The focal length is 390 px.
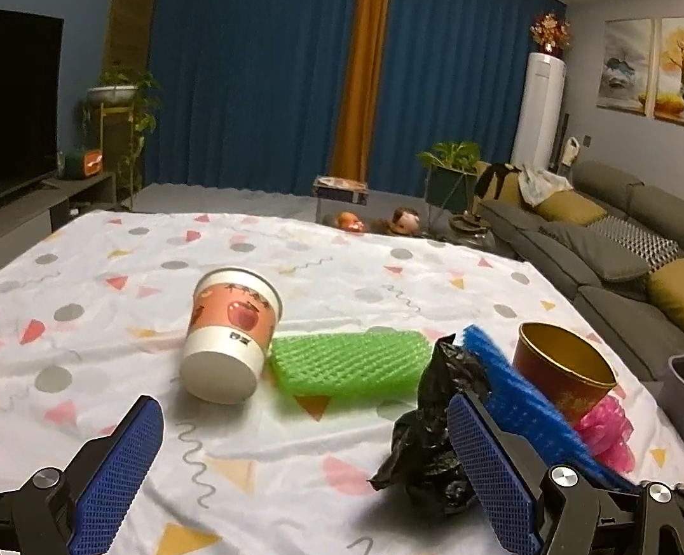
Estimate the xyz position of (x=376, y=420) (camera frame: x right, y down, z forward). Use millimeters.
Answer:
(25, 99, 257)

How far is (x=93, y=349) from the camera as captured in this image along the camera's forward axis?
262mm

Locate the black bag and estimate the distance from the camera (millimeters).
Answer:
(431, 443), 180 millimeters

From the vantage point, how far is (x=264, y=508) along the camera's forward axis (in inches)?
7.06

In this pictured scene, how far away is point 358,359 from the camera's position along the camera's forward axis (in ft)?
0.903

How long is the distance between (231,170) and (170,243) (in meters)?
2.832

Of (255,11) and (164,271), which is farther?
(255,11)

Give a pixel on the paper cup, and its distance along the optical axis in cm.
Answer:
(231, 345), 22.8 cm

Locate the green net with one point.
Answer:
(348, 359)

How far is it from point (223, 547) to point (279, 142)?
315.9 cm

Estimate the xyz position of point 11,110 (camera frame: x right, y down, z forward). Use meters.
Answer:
(-1.357, -0.738, 1.066)

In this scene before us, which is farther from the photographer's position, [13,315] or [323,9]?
[323,9]

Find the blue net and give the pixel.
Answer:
(521, 394)

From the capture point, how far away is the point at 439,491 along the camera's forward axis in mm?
176

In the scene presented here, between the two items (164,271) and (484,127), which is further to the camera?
(484,127)

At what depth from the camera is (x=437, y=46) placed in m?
2.762

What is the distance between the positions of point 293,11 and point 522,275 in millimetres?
2991

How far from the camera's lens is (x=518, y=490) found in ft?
0.227

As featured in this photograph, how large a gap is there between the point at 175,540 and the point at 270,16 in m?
3.332

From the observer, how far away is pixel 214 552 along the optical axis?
0.486 ft

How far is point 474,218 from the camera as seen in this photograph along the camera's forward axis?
1000 millimetres
